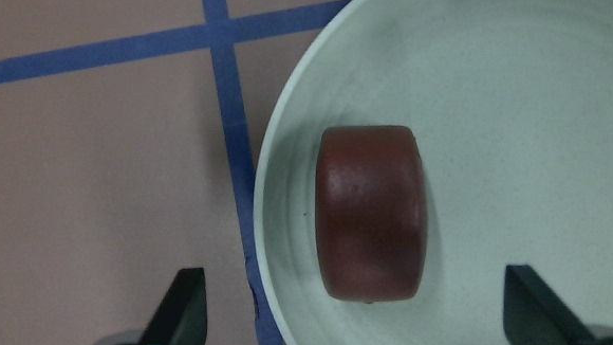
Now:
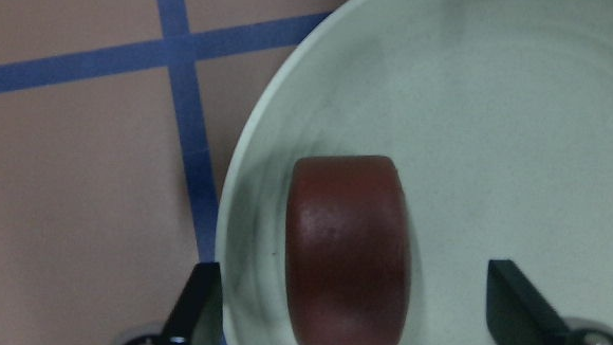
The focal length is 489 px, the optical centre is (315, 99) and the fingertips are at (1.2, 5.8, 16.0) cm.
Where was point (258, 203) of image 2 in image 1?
[291, 168]
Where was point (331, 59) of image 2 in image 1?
[355, 39]
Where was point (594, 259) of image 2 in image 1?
[602, 224]
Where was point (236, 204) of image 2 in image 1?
[271, 169]
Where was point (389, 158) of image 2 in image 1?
[408, 128]
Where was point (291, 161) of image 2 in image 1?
[319, 131]
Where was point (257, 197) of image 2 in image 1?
[290, 163]
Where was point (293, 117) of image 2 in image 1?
[321, 92]
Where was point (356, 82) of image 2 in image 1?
[378, 60]
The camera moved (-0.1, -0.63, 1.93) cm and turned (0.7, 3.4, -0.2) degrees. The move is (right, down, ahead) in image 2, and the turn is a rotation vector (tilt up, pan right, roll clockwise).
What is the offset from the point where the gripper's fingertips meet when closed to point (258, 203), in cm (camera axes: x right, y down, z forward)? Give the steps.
In image 1: (291, 168)
Lens distortion: small
With the camera's turn undone = (291, 168) rotated by (-0.7, -3.4, 0.2) degrees = (261, 174)
Shift in y = 174 − 203 = -29 px
Pixels from centre = 174 − 99 = 75 px
Depth = (focal length × move down − pixels from centre × move ahead) / shift = (489 × (-0.63) − 75 × 1.93) / (-29) = (-308.07 − 144.75) / (-29) = -452.82 / (-29) = 15.6 cm
Right of the camera = (x − centre x) × depth / focal length = (258 − 315) × 15.6 / 489 = -1.8 cm
Down from the camera = (y − centre y) × depth / focal length = (203 − 99) × 15.6 / 489 = 3.3 cm
Offset = (right, down, depth) − fingertips = (-1.8, 3.3, 15.6) − (1.2, 5.8, 16.0) = (-3.0, -2.5, -0.4) cm
Between the fingers? no
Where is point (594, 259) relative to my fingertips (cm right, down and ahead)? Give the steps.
In image 1: (602, 224)
Lens distortion: small
With the camera's turn undone = (602, 224) rotated by (-0.7, -3.4, 0.2) degrees = (565, 227)
Shift in y = 227 − 259 = -32 px
Pixels from centre = 227 − 99 = 128 px
Depth = (focal length × move down − pixels from centre × move ahead) / shift = (489 × (-0.63) − 128 × 1.93) / (-32) = (-308.07 − 247.04) / (-32) = -555.11 / (-32) = 17.3 cm
Right of the camera = (x − centre x) × depth / focal length = (594 − 315) × 17.3 / 489 = 9.9 cm
Down from the camera = (y − centre y) × depth / focal length = (259 − 99) × 17.3 / 489 = 5.7 cm
Offset = (right, down, depth) − fingertips = (9.9, 5.7, 17.3) − (1.2, 5.8, 16.0) = (8.7, -0.1, 1.3) cm
Between the fingers? no
